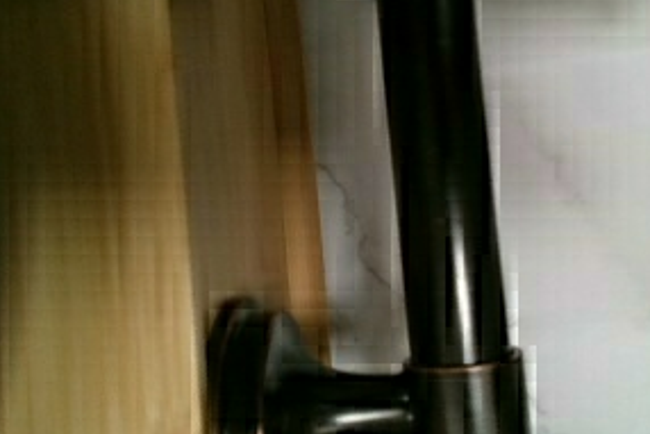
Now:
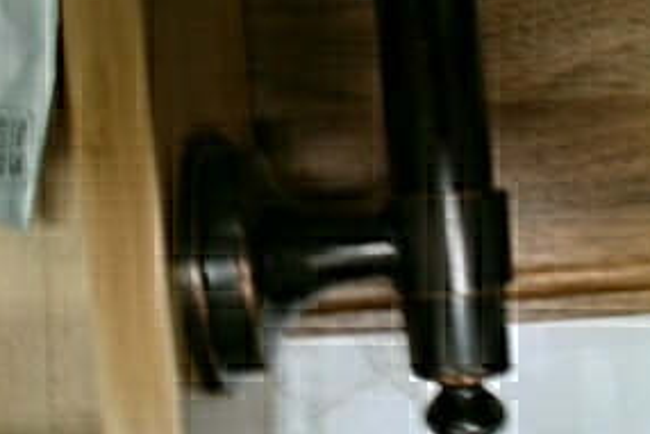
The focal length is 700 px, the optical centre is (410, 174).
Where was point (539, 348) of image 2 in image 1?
out of view
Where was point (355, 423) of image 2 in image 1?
out of view
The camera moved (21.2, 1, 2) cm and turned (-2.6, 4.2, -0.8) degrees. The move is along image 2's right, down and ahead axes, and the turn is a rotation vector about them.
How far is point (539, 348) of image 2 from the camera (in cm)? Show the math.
Same point in image 1: out of view, so can't triangulate
Estimated depth ≈ 22.3 cm
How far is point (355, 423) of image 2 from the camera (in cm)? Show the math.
Same point in image 1: out of view, so can't triangulate
Estimated depth ≈ 22.1 cm
